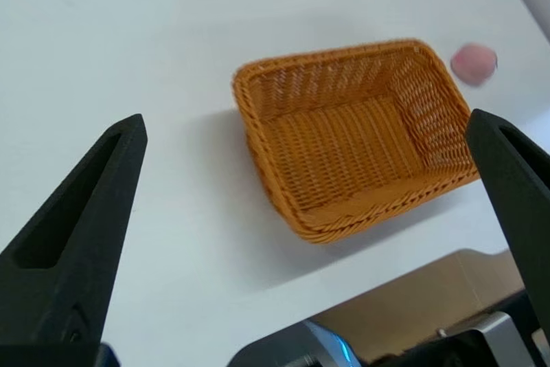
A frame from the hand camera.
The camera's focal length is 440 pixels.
Estimate how far from the lens the basket seen at [348, 133] is. Use inches. Digits only.
Answer:
22.8
Is the basket seen at [348, 133] more than 4 inches wide, edge to edge?
Answer:
Yes
At what distance from the camera does the peach seen at [474, 64] appear? Use inches. Digits only.
Answer:
27.7
